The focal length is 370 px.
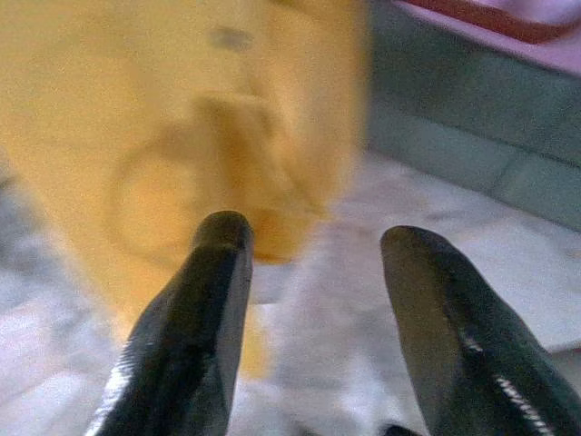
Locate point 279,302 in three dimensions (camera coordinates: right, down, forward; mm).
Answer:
(-31, 193, 822)

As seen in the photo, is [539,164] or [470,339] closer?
[470,339]

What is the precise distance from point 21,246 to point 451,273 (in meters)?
1.112

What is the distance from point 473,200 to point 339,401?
0.594 meters

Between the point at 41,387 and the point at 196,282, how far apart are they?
88.8 cm

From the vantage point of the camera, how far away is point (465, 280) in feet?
0.221

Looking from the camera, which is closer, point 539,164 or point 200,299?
point 200,299

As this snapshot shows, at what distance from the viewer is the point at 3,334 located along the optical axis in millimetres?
794

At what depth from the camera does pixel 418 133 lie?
0.874 m

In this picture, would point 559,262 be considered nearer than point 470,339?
No

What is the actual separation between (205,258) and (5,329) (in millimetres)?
981

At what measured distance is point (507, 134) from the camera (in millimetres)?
764

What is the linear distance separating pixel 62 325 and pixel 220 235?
2.950ft

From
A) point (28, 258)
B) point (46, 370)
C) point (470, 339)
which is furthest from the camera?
point (28, 258)

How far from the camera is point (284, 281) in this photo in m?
0.850

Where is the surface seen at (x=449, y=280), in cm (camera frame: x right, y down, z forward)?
(2.9, 1.2, 6.8)

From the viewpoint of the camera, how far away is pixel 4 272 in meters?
0.876

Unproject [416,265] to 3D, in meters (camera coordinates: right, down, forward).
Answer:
(0.028, 0.011, 0.081)

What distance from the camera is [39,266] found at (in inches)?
34.60

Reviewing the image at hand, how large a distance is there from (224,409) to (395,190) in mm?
966

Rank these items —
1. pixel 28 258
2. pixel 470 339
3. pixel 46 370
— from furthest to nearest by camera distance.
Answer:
pixel 28 258 > pixel 46 370 > pixel 470 339

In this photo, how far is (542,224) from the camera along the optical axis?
0.877 meters

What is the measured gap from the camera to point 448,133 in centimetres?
82.8
